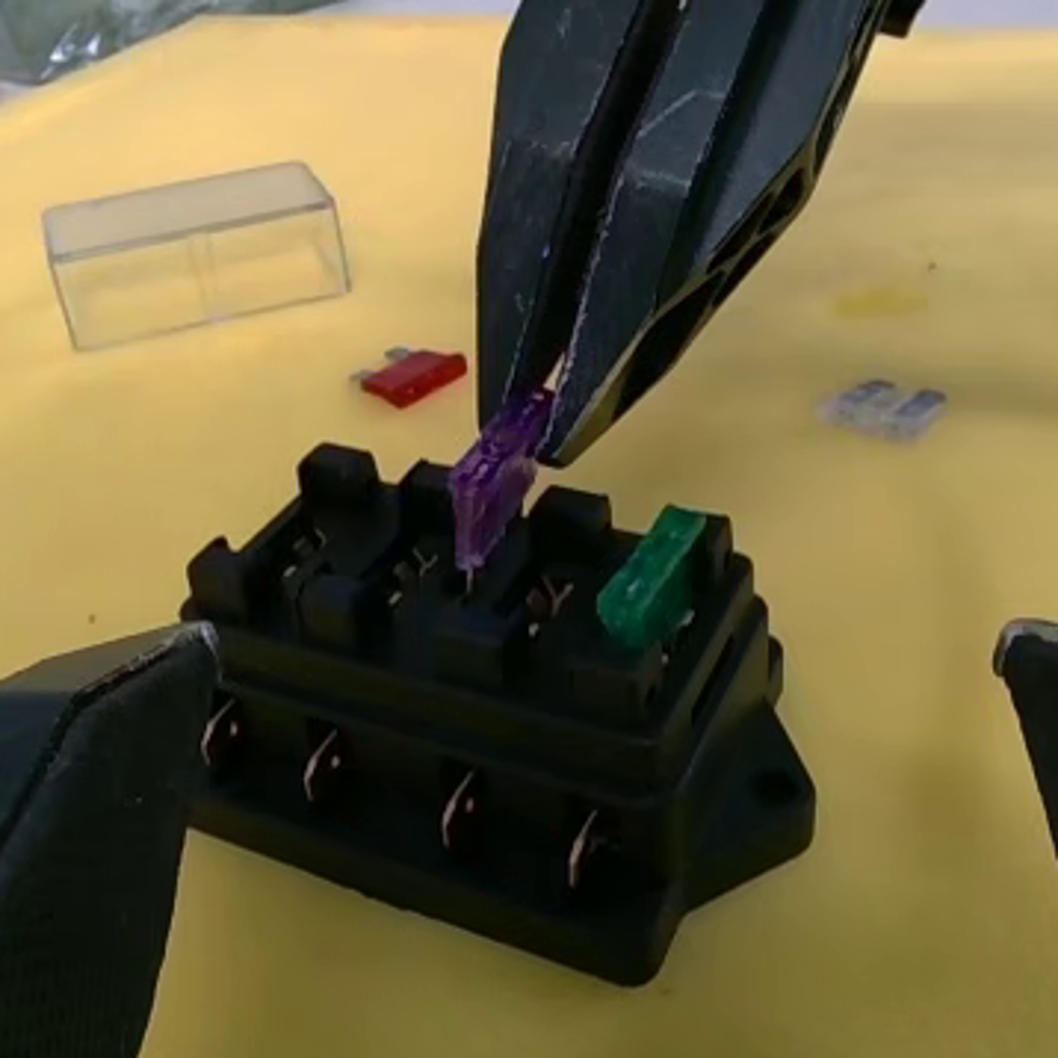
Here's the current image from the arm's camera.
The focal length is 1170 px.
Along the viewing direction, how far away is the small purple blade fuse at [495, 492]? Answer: 13 centimeters
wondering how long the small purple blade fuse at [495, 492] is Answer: 2 centimeters
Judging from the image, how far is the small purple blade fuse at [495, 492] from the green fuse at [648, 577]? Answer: 2 centimeters
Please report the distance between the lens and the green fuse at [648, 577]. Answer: 12 centimeters
